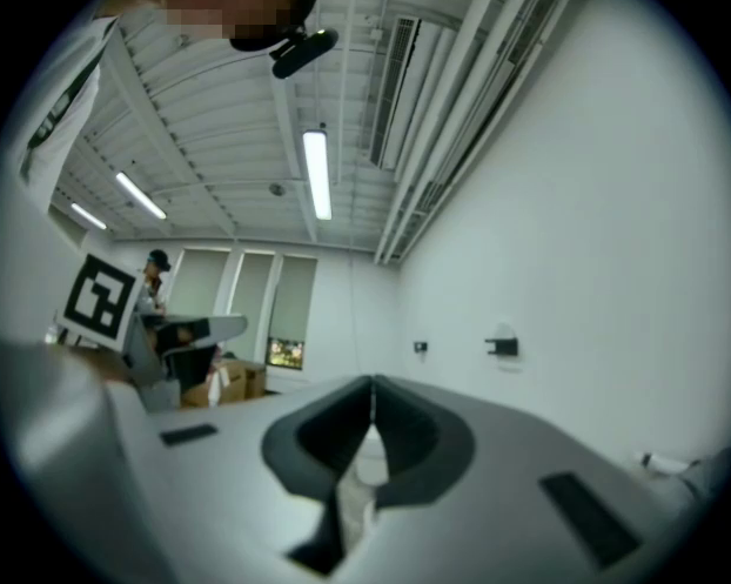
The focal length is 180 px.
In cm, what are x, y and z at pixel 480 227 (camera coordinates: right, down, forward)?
(85.2, -48.3, 112.5)

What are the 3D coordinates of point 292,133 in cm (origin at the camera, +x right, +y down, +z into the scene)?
(-66.9, -140.2, 118.7)

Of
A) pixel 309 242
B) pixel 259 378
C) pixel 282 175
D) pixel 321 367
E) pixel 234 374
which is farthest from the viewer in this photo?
pixel 309 242

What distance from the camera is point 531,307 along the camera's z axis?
0.674 meters

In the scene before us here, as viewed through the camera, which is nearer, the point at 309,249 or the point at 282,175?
the point at 282,175

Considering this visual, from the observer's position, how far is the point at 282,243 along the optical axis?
129.56 inches

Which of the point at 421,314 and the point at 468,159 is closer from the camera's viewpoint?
the point at 468,159

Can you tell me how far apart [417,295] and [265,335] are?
2.585 m

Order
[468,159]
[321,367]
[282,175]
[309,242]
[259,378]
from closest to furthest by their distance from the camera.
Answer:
1. [468,159]
2. [282,175]
3. [259,378]
4. [321,367]
5. [309,242]

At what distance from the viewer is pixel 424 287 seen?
2101 millimetres

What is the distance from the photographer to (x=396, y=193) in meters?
1.755

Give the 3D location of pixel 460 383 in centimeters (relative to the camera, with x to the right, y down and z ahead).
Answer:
(71.6, 70.7, 116.2)

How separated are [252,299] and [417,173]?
3257 mm

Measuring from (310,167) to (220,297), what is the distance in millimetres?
2869

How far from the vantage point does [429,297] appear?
6.340 feet

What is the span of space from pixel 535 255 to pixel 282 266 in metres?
3.571

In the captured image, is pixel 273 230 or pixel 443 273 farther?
pixel 273 230

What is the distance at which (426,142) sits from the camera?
1.090 m

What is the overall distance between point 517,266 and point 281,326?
3.233 metres

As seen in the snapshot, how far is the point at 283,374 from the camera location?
2.640 metres

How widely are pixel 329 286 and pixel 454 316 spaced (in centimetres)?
225.9

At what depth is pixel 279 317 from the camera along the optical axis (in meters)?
2.951

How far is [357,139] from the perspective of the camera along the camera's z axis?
56.70 inches
